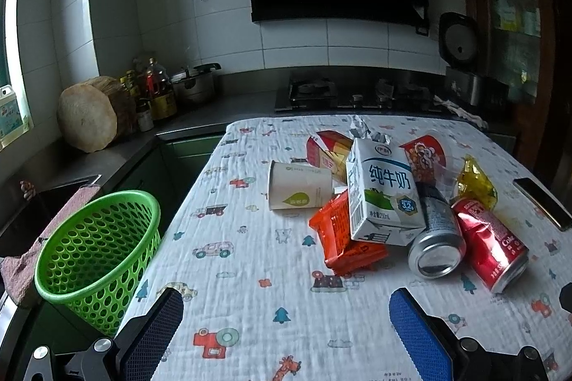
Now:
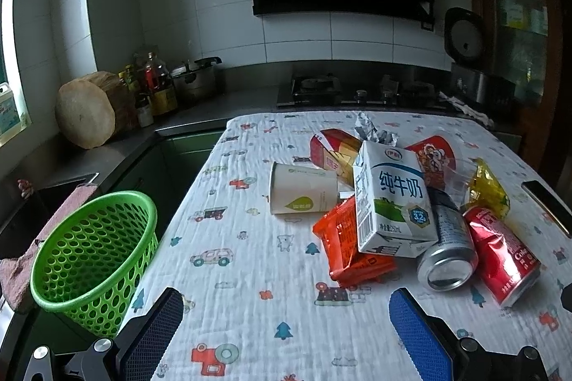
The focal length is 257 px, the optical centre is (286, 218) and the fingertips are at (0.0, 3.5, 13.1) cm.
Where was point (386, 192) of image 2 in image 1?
[376, 183]
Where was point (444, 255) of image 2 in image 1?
[432, 241]
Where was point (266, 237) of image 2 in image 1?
[265, 231]
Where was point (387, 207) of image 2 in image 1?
[377, 197]
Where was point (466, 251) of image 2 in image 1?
[453, 238]
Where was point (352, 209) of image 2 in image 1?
[345, 202]
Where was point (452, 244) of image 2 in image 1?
[439, 231]
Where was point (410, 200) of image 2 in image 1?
[398, 191]
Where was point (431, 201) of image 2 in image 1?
[419, 192]
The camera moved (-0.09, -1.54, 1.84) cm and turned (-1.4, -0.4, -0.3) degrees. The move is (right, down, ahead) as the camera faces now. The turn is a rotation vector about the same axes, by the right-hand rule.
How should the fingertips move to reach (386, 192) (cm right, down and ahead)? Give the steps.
In image 1: (376, 183)
Lens distortion: small
Corrected for the turn = (376, 183) rotated by (1.4, 0.4, 0.3) degrees = (379, 177)
Shift in y = 177 − 192 = -15 px
Pixels from centre = 177 − 218 = -41 px
Depth = (focal length × move down − pixels from centre × move ahead) / shift = (257 × (-1.54) − (-41) × 1.84) / (-15) = (-395.78 − (-75.44)) / (-15) = -320.34 / (-15) = 21.4 cm
Right of the camera ≈ 8.8 cm
Down from the camera ≈ -2.3 cm
From the fingertips = (right, down, depth) − fingertips = (8.8, -2.3, 21.4) − (0.0, 3.5, 13.1) = (8.8, -5.8, 8.3) cm
If I closed now, would that point be between the fingertips? no
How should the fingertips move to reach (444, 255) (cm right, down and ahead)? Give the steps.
In image 1: (432, 241)
Lens distortion: too large to triangulate
Depth by eye ≈ 19.3 cm
Right of the camera ≈ 13.8 cm
Down from the camera ≈ 3.3 cm
From the fingertips = (right, down, depth) − fingertips = (13.8, 3.3, 19.3) − (0.0, 3.5, 13.1) = (13.8, -0.2, 6.2) cm
If I closed now, would that point be between the fingertips? no
